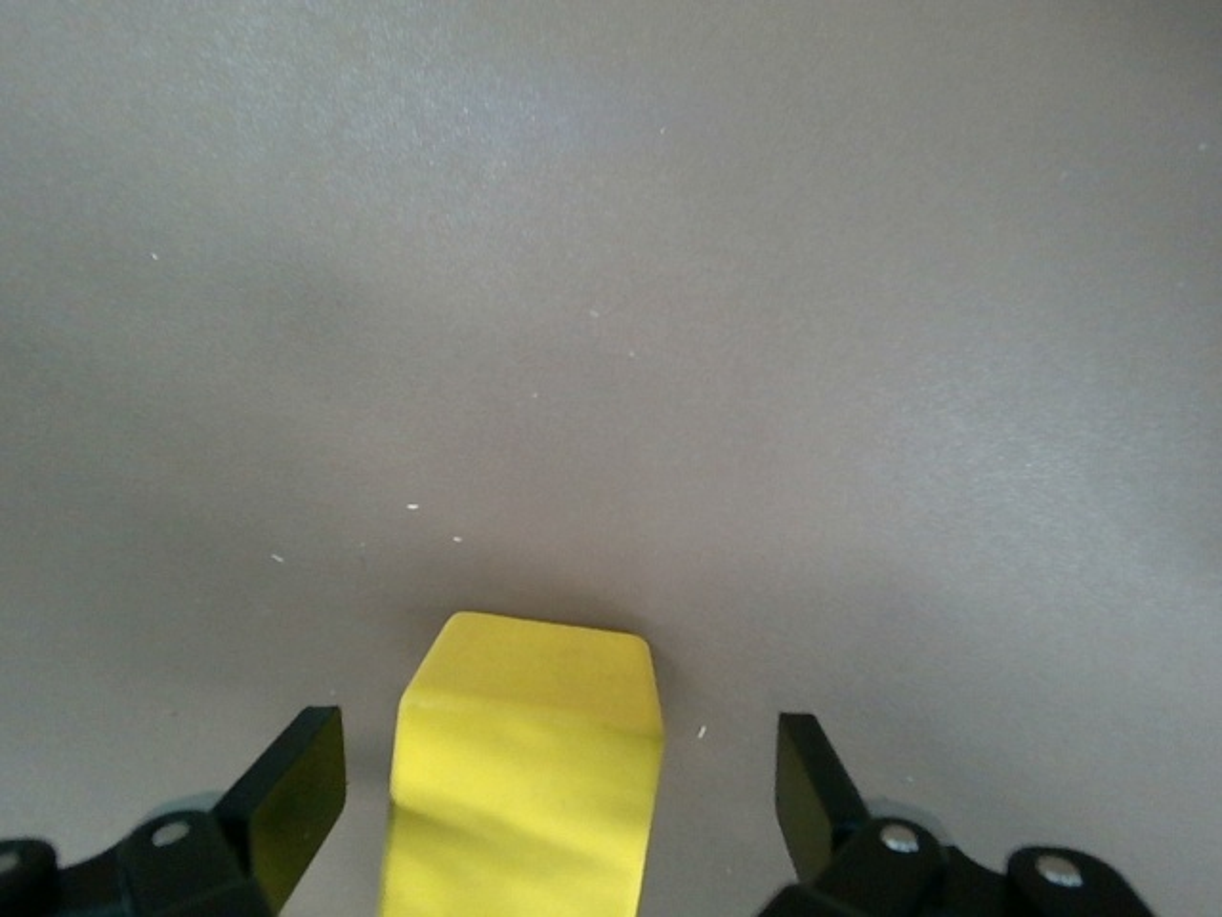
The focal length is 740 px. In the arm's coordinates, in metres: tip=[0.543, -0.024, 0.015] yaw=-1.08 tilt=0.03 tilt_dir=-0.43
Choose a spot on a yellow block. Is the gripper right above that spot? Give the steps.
Yellow block: at (527, 740)
Spot straight below the gripper: (566, 730)
Error right in the image ≈ -0.006 m
Error up in the image ≈ 0.012 m
Image right, in the arm's axes = (cos(yaw), sin(yaw)) = (cos(-1.08), sin(-1.08)) = (0.471, -0.882)
Image up, in the arm's axes = (-sin(yaw), cos(yaw)) = (0.882, 0.471)
Move = error right × image right + error up × image up = -0.006 × (0.471, -0.882) + 0.012 × (0.882, 0.471) = (0.008, 0.011) m
New position = tip + move = (0.543, -0.024) + (0.008, 0.011) = (0.551, -0.013) m
Length of the move = √(0.008² + 0.011²) = 0.014 m
Lined up (within 0.02 m)? 0.014 < 0.02, so yes
